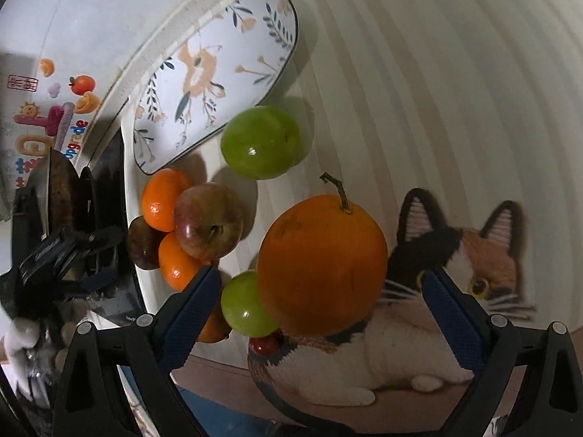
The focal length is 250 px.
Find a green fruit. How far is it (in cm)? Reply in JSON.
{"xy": [261, 140], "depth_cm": 15.9}
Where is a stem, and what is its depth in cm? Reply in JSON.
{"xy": [327, 178], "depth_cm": 18.6}
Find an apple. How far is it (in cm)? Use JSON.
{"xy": [209, 213], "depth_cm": 17.6}
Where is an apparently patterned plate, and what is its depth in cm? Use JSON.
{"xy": [232, 62], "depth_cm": 22.7}
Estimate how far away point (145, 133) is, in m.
0.282
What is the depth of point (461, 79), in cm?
14.8
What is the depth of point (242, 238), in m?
0.222
